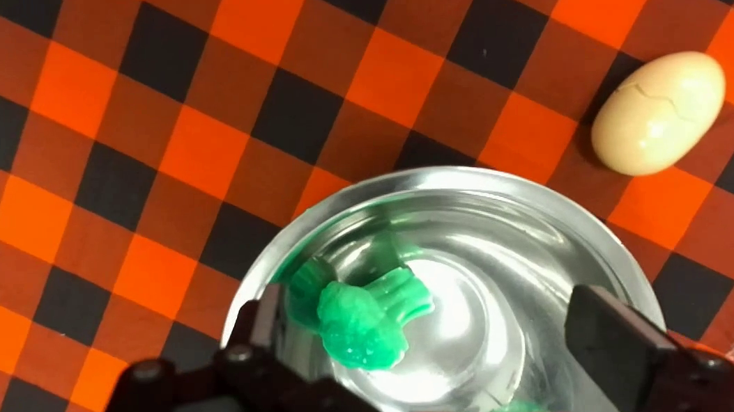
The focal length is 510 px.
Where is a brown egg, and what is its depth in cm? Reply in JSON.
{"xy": [659, 113], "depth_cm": 23.9}
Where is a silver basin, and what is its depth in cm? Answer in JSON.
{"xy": [454, 177], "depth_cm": 21.0}
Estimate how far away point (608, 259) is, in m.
0.217
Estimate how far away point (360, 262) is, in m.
0.276
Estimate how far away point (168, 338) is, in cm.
32.1
